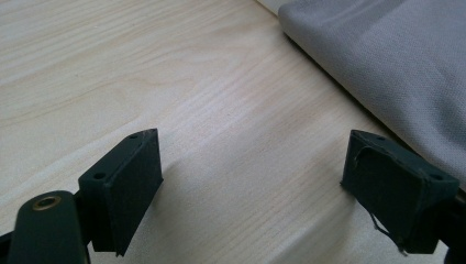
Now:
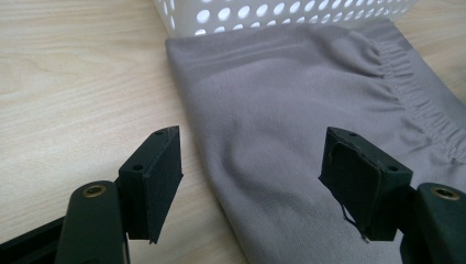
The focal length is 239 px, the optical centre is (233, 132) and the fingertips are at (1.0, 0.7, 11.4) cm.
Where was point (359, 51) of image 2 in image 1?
out of view
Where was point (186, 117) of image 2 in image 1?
[337, 92]
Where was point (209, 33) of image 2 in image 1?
out of view
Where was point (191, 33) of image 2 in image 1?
out of view
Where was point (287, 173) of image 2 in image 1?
out of view
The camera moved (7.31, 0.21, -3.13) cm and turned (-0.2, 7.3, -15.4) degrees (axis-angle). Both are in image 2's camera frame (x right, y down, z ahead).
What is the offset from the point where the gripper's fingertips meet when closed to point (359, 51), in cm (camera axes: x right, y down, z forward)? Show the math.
Same point in image 1: out of view, so can't triangulate
Depth ≈ 21.2 cm
Right of the camera = (x - centre x) · depth / focal length = (359 - 233) · 21.2 / 239 = 11.2 cm
Down from the camera = (y - centre y) · depth / focal length = (51 - 132) · 21.2 / 239 = -7.2 cm
Offset = (right, down, depth) - fingertips = (11.2, -7.2, 21.2) - (1.0, 0.7, 11.4) = (10.2, -7.9, 9.8) cm
Is that point where the fingertips would close? no
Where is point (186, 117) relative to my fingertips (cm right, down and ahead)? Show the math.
Same point in image 1: (337, 92)
Lens distortion: small
Corrected for the turn = (337, 92) rotated by (0.2, -7.3, 15.4) degrees = (309, 117)
Parallax in x = 309 - 186 = 123 px
Pixels from centre = 309 - 233 = 76 px
Depth = (focal length · move right - pixels from centre · move ahead) / parallax = (239 · 7.31 - 76 · (-3.13)) / 123 = (1747.09 - (-237.88)) / 123 = 1984.97 / 123 = 16.1 cm
Right of the camera = (x - centre x) · depth / focal length = (186 - 233) · 16.1 / 239 = -3.2 cm
Down from the camera = (y - centre y) · depth / focal length = (117 - 132) · 16.1 / 239 = -1.0 cm
Offset = (right, down, depth) - fingertips = (-3.2, -1.0, 16.1) - (1.0, 0.7, 11.4) = (-4.2, -1.7, 4.7) cm
Is that point where the fingertips would close? no
